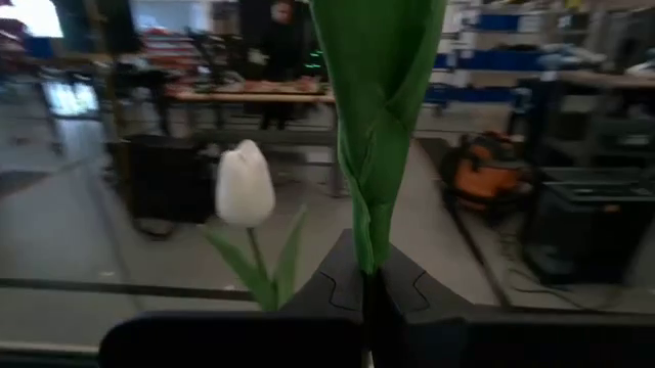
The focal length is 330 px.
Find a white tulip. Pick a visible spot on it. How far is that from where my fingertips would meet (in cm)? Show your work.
Where the fingertips would meet: at (363, 242), depth ≈ 10.9 cm
White tulip: at (244, 185), depth ≈ 18.1 cm
Ahead = object depth - fingertip depth = 18.1 - 10.9 = 7.2 cm
Right of the fingertips ≈ -5.7 cm
Down from the fingertips ≈ -1.9 cm
Straight-line distance = √(ahead² + right² + down²) = √(7.2² + (-5.7)² + (-1.9)²) = 9.4 cm
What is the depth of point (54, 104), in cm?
370.1
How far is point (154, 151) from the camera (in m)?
2.152
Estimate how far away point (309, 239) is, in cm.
224.7
